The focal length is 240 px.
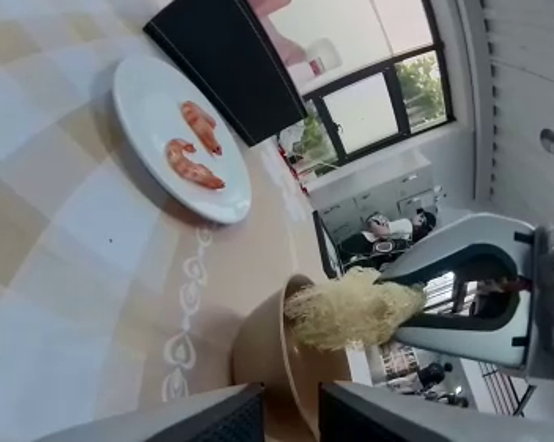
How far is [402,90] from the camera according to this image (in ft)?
8.383

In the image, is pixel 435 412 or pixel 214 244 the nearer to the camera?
pixel 435 412

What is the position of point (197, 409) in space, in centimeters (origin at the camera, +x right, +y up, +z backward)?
(-3.0, -6.7, -6.8)

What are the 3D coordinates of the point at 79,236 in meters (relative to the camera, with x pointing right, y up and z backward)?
(-0.082, -0.003, -0.084)

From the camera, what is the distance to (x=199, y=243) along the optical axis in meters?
0.156

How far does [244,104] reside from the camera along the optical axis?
0.300m

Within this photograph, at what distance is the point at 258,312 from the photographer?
0.127 meters

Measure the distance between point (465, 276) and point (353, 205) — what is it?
2612mm

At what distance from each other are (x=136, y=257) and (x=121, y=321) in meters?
0.033

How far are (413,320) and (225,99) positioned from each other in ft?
0.999

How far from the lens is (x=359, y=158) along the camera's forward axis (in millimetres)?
3020

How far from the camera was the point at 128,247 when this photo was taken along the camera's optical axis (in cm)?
10.5

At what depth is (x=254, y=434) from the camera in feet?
0.255

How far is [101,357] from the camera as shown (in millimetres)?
68

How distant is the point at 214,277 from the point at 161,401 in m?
0.085

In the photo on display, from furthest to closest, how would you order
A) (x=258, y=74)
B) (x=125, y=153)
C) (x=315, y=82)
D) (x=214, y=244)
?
(x=315, y=82) → (x=258, y=74) → (x=214, y=244) → (x=125, y=153)

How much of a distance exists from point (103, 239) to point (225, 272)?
89 mm

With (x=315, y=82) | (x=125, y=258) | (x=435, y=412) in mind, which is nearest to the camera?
(x=435, y=412)

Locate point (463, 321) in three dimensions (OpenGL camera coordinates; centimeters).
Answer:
(11.4, -5.7, -11.2)

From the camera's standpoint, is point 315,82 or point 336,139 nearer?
point 315,82

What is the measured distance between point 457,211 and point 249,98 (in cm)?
394.2

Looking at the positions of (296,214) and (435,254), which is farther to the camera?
(296,214)

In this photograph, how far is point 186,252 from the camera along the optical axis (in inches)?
5.54
